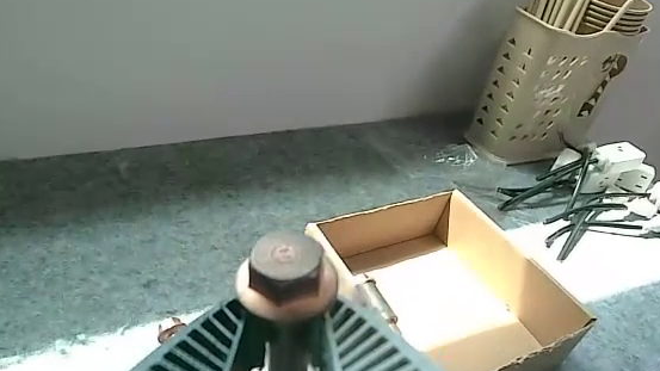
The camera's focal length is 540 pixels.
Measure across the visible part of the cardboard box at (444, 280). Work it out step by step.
Physical size ≈ 16.6 cm
Edges: (366, 211), (543, 369)
Size in pixels = √((543 - 366)² + (369 - 211)²) = 237 px
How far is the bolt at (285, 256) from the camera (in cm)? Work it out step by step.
Physical size ≈ 1.7 cm
Edges: (280, 303), (289, 231)
Size in pixels = √((289 - 280)² + (303 - 231)²) = 73 px
Distance from the camera = focal length × physical size / size in pixels = 540 × 1.7 / 73 = 12.6 cm
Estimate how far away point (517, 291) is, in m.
0.42
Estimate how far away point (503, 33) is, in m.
0.64
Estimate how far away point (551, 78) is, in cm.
53.8
